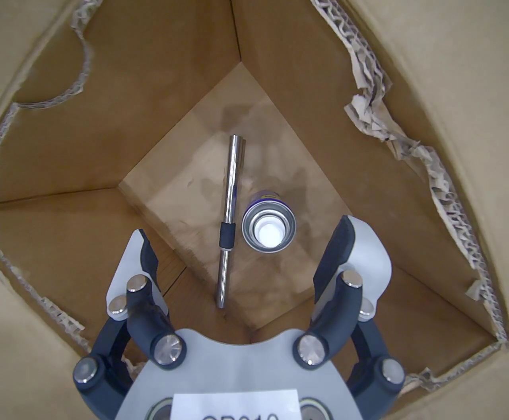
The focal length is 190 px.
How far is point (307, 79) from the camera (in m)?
0.126
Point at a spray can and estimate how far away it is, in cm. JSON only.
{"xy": [270, 228], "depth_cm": 14.2}
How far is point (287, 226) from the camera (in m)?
0.153
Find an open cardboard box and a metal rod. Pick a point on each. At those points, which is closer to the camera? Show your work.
Open cardboard box: pixel (72, 167), depth ≈ 16.1 cm
Metal rod: pixel (230, 198), depth ≈ 23.5 cm
Depths: 16.1 < 23.5
Closer: open cardboard box
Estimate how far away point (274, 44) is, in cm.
12.9
